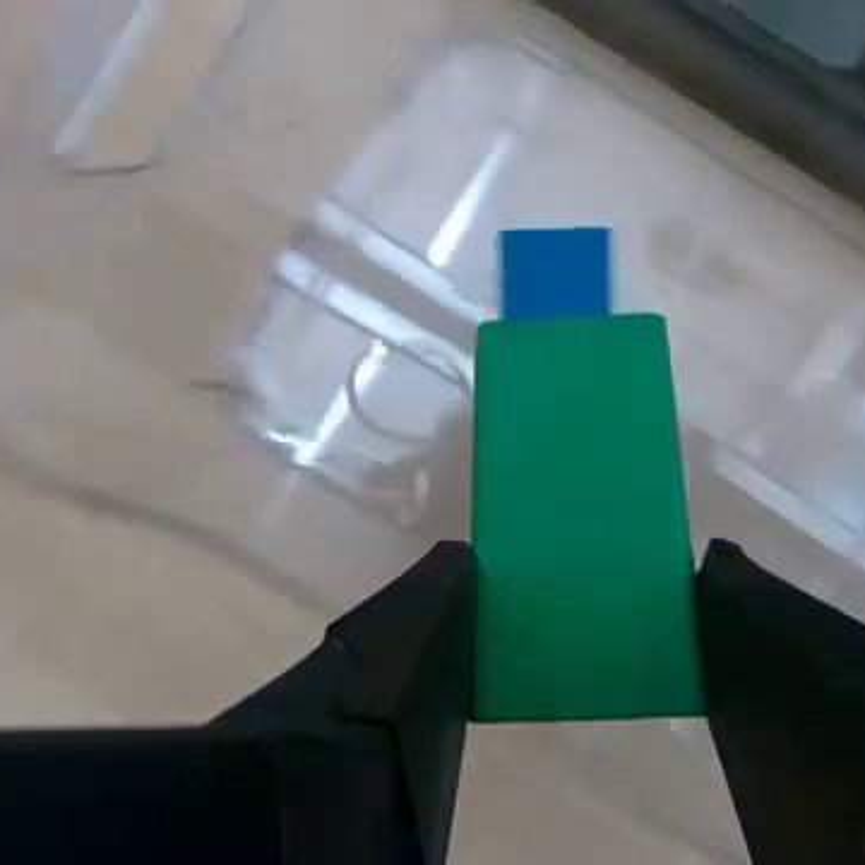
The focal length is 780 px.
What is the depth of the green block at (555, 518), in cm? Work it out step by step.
True size ≈ 2.8 cm
Opposite edges: (475, 521), (686, 514)
Size in the image = sqrt((686 - 475)^2 + (521 - 514)^2) = 211 px
Depth = focal length * true size / size in the image = 780 * 2.8 / 211 = 10.4 cm
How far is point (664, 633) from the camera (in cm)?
9.7
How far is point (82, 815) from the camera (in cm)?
3.5
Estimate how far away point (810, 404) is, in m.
0.244
